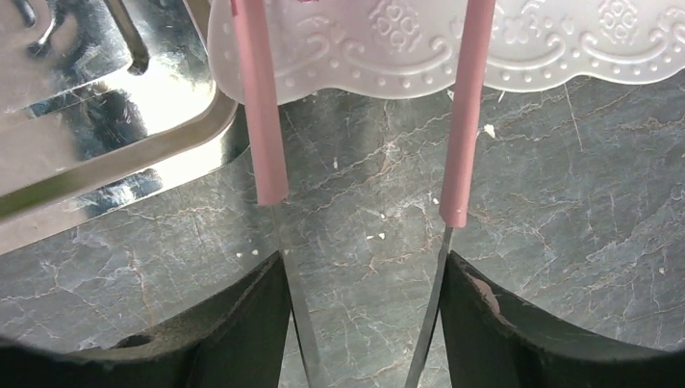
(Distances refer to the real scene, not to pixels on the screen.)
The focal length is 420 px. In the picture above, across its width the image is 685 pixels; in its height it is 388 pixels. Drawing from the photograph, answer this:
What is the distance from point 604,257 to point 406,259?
0.123 metres

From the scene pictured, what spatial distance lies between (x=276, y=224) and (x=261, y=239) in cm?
1.0

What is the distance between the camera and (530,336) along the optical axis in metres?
0.073

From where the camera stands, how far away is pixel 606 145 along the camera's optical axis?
208 millimetres

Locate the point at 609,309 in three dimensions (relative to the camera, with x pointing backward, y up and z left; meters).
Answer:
(-0.247, -0.072, -0.168)

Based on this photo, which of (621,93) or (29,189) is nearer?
(29,189)

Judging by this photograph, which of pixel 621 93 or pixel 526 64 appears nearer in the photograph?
pixel 526 64

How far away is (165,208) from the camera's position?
183mm

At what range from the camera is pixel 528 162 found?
0.204 metres

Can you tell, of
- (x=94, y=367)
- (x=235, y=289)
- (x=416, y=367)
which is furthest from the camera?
(x=416, y=367)

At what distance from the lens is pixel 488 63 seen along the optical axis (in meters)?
0.166

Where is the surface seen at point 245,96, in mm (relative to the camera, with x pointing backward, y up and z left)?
(-143, 32, 32)

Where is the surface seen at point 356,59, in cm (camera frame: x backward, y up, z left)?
(-15.9, 5.1, -0.6)

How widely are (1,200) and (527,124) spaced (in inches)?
8.94

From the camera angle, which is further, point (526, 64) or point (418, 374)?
point (418, 374)

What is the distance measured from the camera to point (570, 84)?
7.63 inches

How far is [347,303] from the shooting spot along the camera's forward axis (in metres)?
0.214

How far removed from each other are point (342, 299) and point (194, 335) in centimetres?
13.9

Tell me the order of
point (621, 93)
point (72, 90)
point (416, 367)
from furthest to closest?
point (416, 367)
point (621, 93)
point (72, 90)

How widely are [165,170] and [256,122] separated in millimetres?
50

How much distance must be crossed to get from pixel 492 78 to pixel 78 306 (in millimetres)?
204

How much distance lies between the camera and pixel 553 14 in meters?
0.174

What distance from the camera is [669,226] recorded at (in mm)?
233
